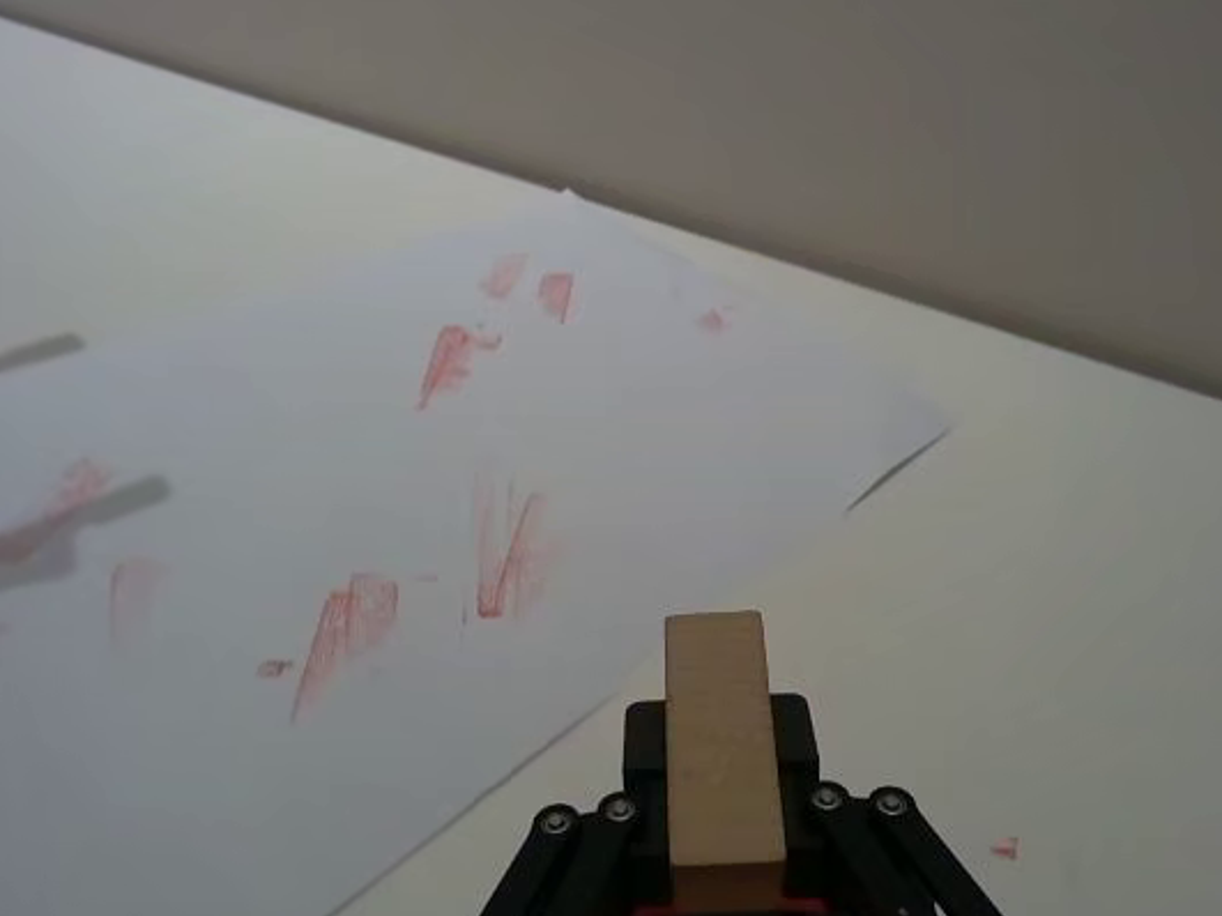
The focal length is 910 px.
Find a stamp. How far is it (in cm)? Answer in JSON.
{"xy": [719, 730], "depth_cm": 14.9}
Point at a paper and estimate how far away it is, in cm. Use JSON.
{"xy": [742, 436], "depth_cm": 30.5}
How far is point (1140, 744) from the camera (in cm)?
23.6
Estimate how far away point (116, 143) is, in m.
0.401
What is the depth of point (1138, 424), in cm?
33.0
